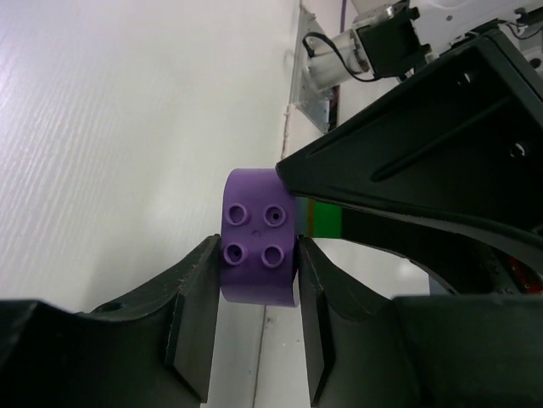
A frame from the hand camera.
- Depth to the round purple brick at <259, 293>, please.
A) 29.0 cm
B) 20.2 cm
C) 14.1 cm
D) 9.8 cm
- C)
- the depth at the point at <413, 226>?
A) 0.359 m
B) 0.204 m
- B)
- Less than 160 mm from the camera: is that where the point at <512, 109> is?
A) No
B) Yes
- B)
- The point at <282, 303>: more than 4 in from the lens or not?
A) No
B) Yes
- B)
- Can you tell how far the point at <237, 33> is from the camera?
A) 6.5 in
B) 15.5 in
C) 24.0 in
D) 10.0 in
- B)
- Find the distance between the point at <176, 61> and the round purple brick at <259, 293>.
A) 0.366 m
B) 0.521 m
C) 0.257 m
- C)
